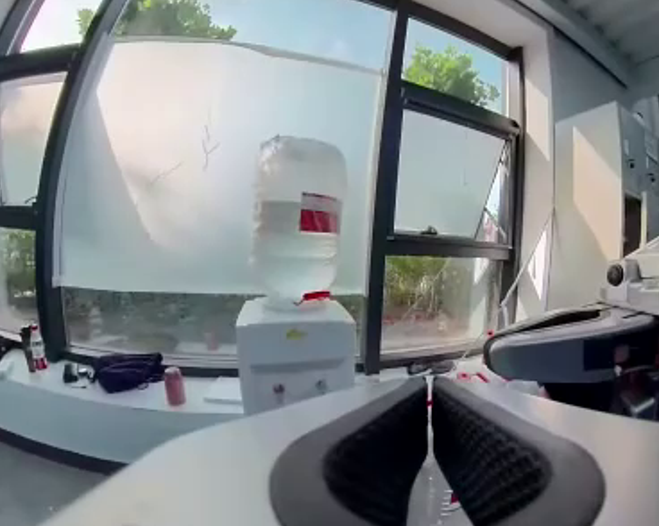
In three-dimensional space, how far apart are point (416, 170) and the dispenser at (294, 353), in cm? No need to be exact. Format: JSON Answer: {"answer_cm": 113}
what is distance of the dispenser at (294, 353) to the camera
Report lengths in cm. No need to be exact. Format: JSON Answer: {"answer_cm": 72}
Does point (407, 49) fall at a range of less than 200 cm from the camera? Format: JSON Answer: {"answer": true}
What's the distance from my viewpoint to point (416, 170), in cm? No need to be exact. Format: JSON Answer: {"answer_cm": 137}
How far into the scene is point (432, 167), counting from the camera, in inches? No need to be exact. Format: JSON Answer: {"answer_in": 55}
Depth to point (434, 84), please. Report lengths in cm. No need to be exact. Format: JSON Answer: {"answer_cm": 137}
